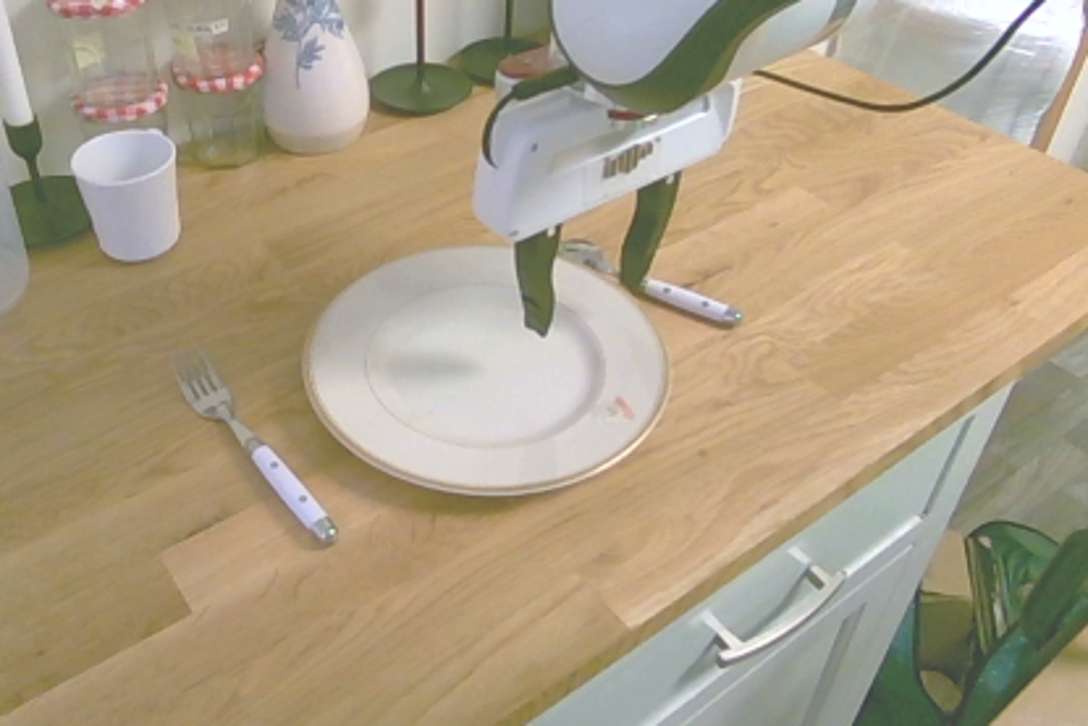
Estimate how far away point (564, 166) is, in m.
0.608
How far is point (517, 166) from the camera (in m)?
0.584
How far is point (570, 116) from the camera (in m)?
0.589
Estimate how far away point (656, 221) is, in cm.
70.5
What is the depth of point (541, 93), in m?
0.584
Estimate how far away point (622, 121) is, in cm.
60.7
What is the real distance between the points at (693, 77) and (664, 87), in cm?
1.3
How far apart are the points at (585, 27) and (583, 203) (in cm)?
19.8
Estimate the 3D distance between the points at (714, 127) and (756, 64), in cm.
21.7
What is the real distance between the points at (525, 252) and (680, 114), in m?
0.132
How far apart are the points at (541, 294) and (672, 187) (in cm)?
11.8
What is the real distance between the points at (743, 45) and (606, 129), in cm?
18.7
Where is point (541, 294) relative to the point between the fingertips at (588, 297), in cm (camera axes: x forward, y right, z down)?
-4.6, -4.0, -0.3
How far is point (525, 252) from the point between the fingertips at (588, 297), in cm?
8.2
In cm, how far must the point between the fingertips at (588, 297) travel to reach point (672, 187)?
9.6
